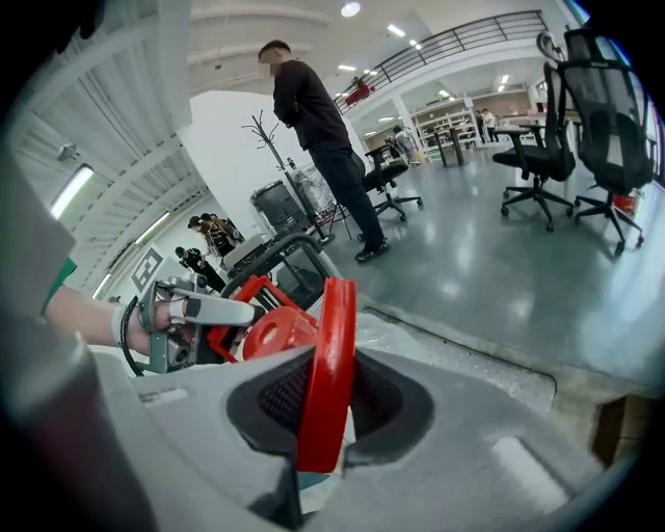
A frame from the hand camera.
(1) 110cm: is the spot at column 436, row 307 farther than that from the camera? True or false?
Solution: false
(2) 39cm: is the dark-clothed person at column 321, row 135 farther than that from the camera? True or false?
Solution: true
(3) 200cm: is the spot at column 377, row 155 farther than that from the camera? True or false?
Solution: false
(4) 200cm: is the spot at column 246, row 256 farther than that from the camera? True or false?
Solution: false
(5) 400cm: is the spot at column 296, row 258 farther than that from the camera? True or false?
Solution: false
(6) 80cm: is the spot at column 389, row 221 farther than that from the camera? True or false?
Solution: true
